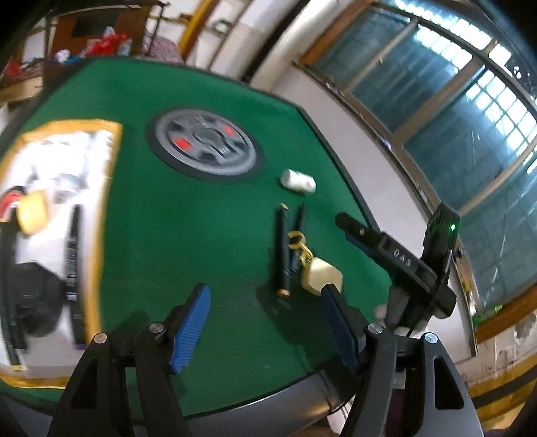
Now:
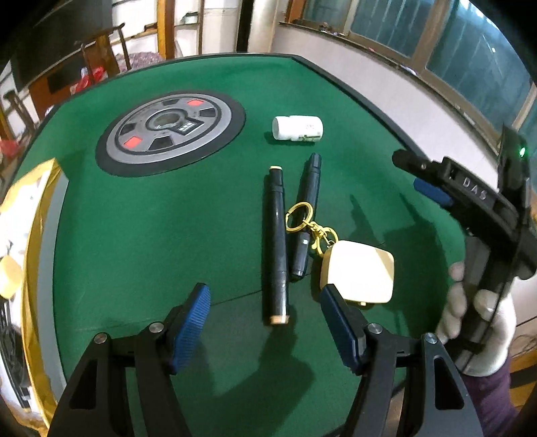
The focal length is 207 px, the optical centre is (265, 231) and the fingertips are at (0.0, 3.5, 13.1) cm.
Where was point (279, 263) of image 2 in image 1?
[285, 266]
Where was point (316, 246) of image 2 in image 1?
[303, 260]
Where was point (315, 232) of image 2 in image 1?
[305, 251]
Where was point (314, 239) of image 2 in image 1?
[302, 256]
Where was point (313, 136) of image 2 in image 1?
[308, 191]
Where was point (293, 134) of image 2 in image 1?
[297, 187]
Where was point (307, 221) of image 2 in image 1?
[301, 245]
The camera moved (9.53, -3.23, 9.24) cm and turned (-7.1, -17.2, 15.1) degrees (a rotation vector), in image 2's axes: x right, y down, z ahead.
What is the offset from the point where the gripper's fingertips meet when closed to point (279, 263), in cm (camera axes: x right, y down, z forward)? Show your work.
Match in image 1: (285, 266)
Lens distortion: small
With the camera's turn undone = (285, 266) rotated by (7.1, 17.2, -15.1) degrees = (356, 227)
Shift in x = 356 - 279 = 77 px
Pixels from centre = 356 - 265 = 91 px
Depth = (focal length * move right - pixels from centre * move ahead) / shift = (207 * 9.53 - 91 * 9.24) / 77 = (1972.71 - 840.84) / 77 = 1131.87 / 77 = 14.7 cm
Right of the camera = (x - centre x) * depth / focal length = (279 - 265) * 14.7 / 207 = 1.0 cm
Down from the camera = (y - centre y) * depth / focal length = (263 - 231) * 14.7 / 207 = 2.3 cm
Offset = (right, down, depth) - fingertips = (1.0, 2.3, 14.7) - (0.0, 3.5, 13.1) = (1.0, -1.2, 1.6) cm
Between the fingers? no
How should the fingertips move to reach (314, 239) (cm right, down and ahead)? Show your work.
Match in image 1: (302, 256)
Lens distortion: small
With the camera's turn undone = (302, 256) rotated by (7.1, 17.2, -15.1) degrees = (373, 211)
Shift in x = 373 - 314 = 59 px
Pixels from centre = 373 - 265 = 108 px
Depth = (focal length * move right - pixels from centre * move ahead) / shift = (207 * 9.53 - 108 * 9.24) / 59 = (1972.71 - 997.92) / 59 = 974.79 / 59 = 16.5 cm
Right of the camera = (x - centre x) * depth / focal length = (314 - 265) * 16.5 / 207 = 3.9 cm
Down from the camera = (y - centre y) * depth / focal length = (239 - 231) * 16.5 / 207 = 0.6 cm
Offset = (right, down, depth) - fingertips = (3.9, 0.6, 16.5) - (0.0, 3.5, 13.1) = (3.9, -2.9, 3.4) cm
Between the fingers? no
